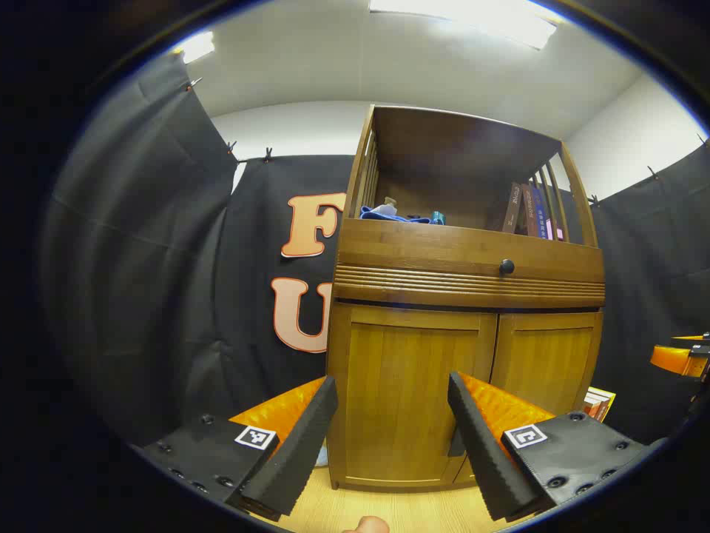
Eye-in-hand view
Operator: what is distance of the tall brown wooden shoe cabinet at <463, 296> to the camera
(in millimetres)
Robot: It's 334 mm away.
Operator: Would you say the point at <534, 238> sits under 150 mm away from the camera?
Robot: Nope
Operator: How far would I have to move to get from the point at <537, 146> to the tall brown wooden shoe cabinet at <463, 296> in a straight line, in millimetres?
Robot: About 655 mm apart.
Operator: Quick one: depth of the point at <526, 324>, in millimetres?
Robot: The camera is 314 mm from the point at <526, 324>.
Operator: how much farther is the point at <314, 250> compared to the point at <424, 170>
(in millimetres)
Robot: I'd say 133 mm.
Operator: Find the distance between the point at <567, 175> and the camera. (in millimetres)
Robot: Estimated at 406 mm.
Operator: distance from camera to the point at <424, 152>, in millimetres?
Robot: That's 683 mm.
Operator: Camera distance of the point at <537, 146>, in millimetres?
Robot: I'd say 491 mm.
